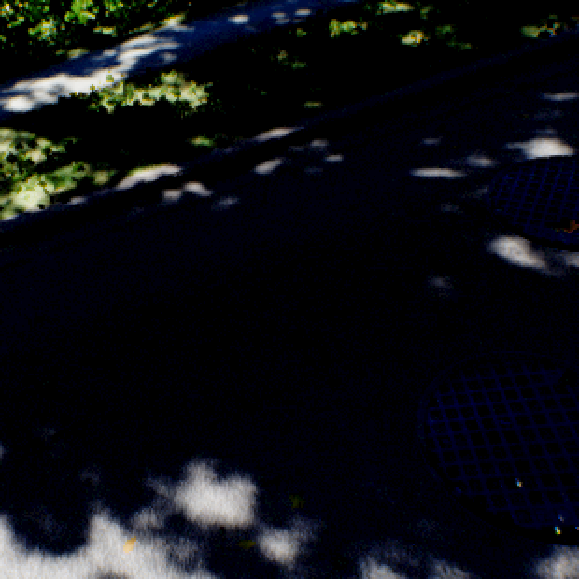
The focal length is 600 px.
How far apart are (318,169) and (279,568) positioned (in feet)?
11.3

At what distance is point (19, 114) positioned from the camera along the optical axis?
646 centimetres

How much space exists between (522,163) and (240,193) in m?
2.27

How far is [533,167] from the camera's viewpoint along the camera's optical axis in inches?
203

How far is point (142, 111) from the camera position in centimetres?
610

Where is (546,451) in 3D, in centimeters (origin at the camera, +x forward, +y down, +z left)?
(342, 86, -131)

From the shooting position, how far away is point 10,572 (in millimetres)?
3004

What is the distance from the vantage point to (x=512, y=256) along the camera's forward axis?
14.7 feet

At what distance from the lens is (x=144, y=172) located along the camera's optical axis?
17.7 ft

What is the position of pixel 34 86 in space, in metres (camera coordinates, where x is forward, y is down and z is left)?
(6.93, -2.47, 3.13)

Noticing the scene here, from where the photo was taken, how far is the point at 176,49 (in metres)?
7.20

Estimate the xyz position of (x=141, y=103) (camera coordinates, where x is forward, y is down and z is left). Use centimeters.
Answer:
(630, -200, 163)

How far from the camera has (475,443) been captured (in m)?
3.47

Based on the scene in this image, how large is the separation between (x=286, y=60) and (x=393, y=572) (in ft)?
17.5

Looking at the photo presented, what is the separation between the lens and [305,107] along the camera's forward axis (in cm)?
594
